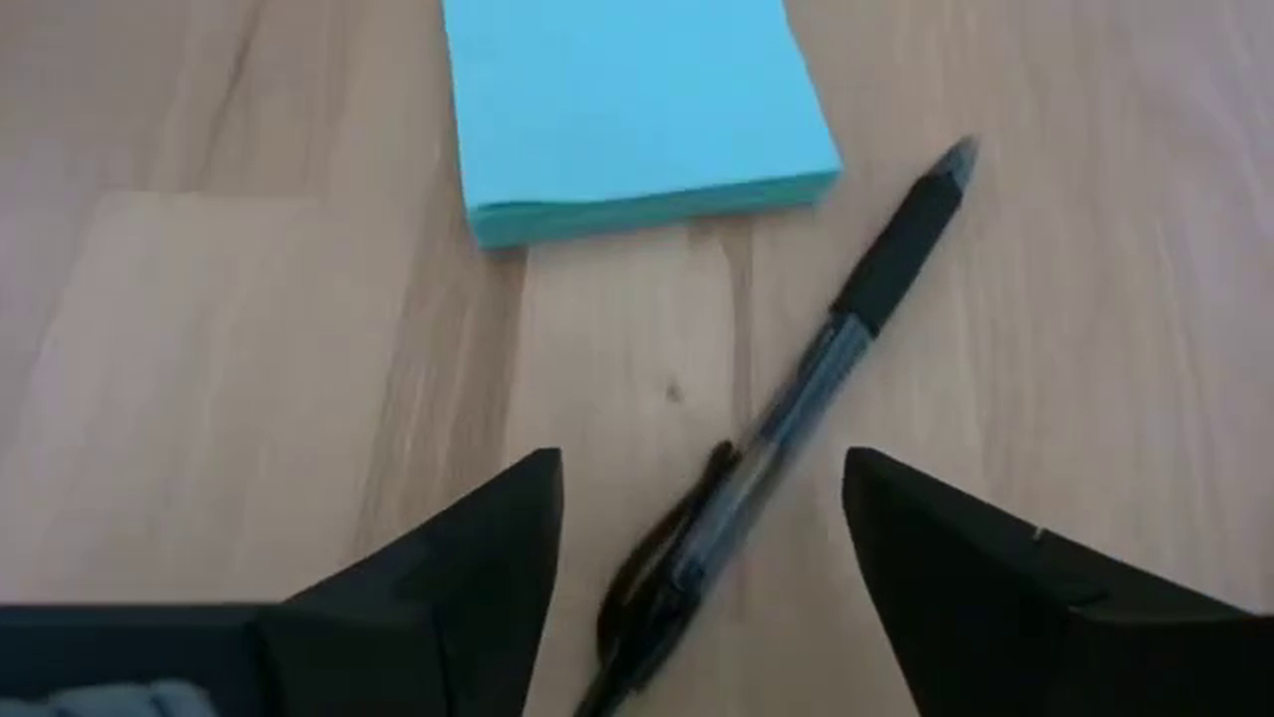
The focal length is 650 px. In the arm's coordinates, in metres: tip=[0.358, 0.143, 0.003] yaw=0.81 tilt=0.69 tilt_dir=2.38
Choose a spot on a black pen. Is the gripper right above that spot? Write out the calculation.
Black pen: pixel (807, 379)
Spot straight below the gripper: (696, 484)
Gap right in the picture ≈ 0.022 m
Gap up in the picture ≈ 0.019 m
Picture right, in the arm's axes = (cos(yaw), sin(yaw)) = (cos(0.81), sin(0.81)) = (0.689, 0.724)
Picture up, in the arm's axes = (-sin(yaw), cos(yaw)) = (-0.724, 0.689)
Move = gap right * picture right + gap up * picture up = 0.022 * (0.689, 0.724) + 0.019 * (-0.724, 0.689) = (0.001, 0.029) m
New position = tip + move = (0.358, 0.143) + (0.001, 0.029) = (0.359, 0.172) m
Length of the move = sqrt(0.001^2 + 0.029^2) = 0.029 m
Lined up (within 0.02 m)? 0.029 >= 0.02, so no
